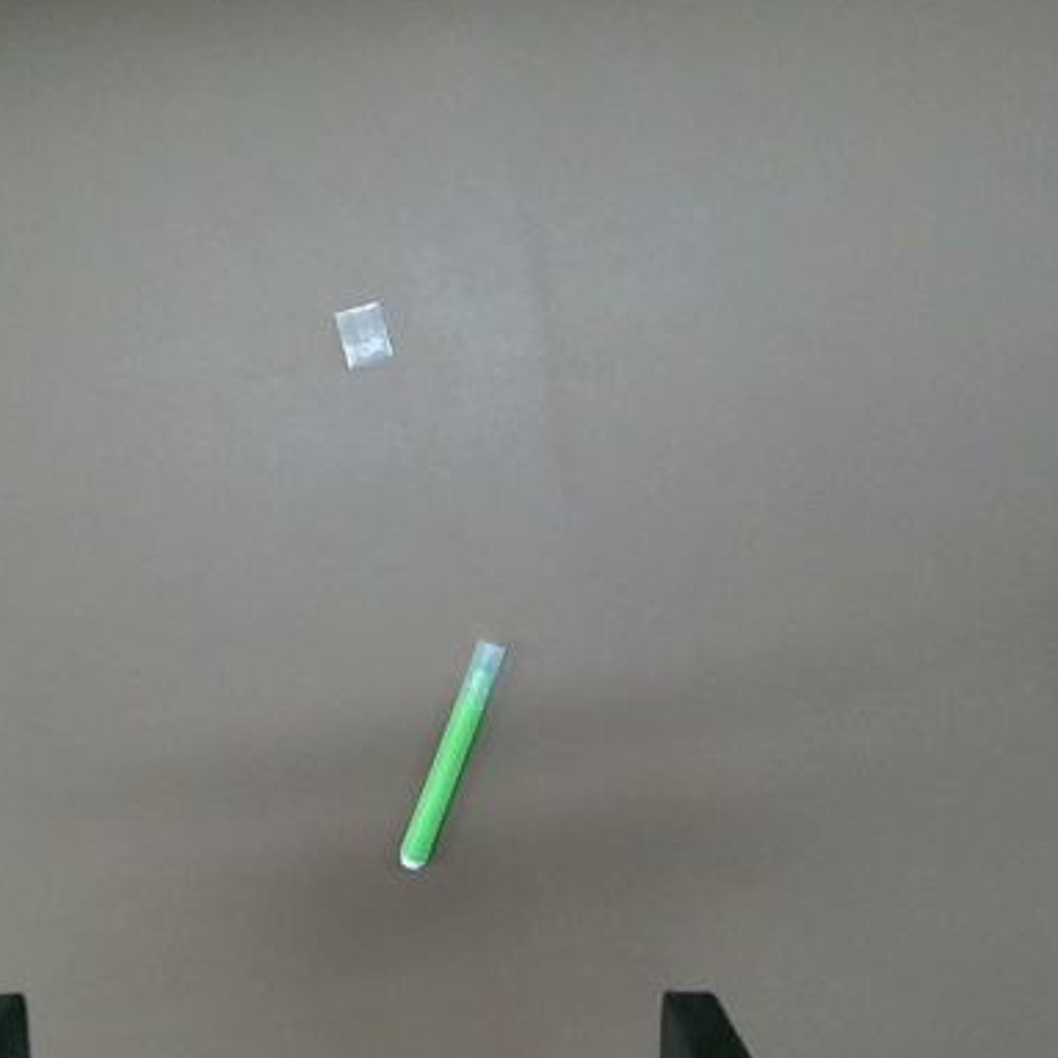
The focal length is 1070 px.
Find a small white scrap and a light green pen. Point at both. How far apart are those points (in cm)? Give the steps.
Small white scrap: at (360, 324), depth ~ 54.4 cm
Light green pen: at (465, 722), depth ~ 56.2 cm
Offset in the image plane ~ 21.1 cm
Depth offset = 56.2 - 54.4 = 1.8 cm
Straight-line distance = sqrt(offset in the image plane**2 + depth offset**2) = sqrt(21.1**2 + 1.8**2) = 21.2 cm
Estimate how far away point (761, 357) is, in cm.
53.7
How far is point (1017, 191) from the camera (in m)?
0.520
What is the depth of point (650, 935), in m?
0.583
